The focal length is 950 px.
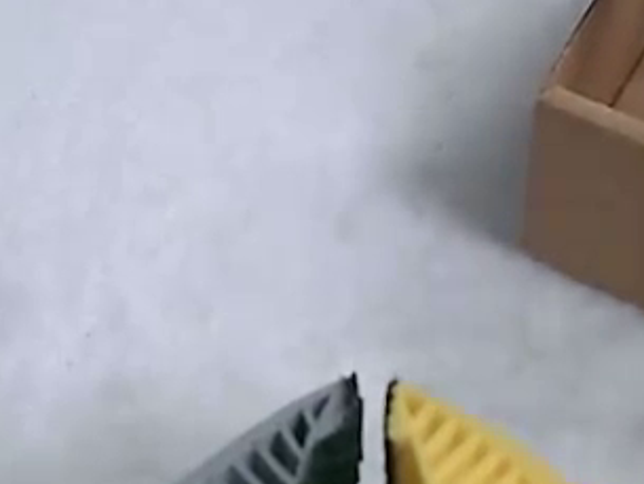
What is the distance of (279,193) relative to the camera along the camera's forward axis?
11.09 inches

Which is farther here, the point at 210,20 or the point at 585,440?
the point at 210,20

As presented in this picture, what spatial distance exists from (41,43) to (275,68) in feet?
0.262

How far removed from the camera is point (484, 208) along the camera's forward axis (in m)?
0.270

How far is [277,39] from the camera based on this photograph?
1.026 feet

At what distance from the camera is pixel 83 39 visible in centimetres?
32.5

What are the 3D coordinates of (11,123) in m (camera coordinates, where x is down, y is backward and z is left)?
(-0.037, -0.309, 0.096)

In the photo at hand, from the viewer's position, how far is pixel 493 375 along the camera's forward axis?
243 millimetres

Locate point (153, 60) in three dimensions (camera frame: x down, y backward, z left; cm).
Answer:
(-5.9, -31.5, 5.4)

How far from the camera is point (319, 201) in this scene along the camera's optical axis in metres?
0.278

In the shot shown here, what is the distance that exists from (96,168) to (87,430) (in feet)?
0.271

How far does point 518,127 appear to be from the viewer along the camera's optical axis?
284 mm

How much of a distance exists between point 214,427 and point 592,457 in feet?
0.310

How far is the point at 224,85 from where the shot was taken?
12.02 inches

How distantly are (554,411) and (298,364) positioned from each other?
67 mm

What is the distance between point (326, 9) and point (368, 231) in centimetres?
8.8

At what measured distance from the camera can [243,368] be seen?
25.5 cm

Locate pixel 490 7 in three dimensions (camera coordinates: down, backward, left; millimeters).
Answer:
(-78, -310, -56)
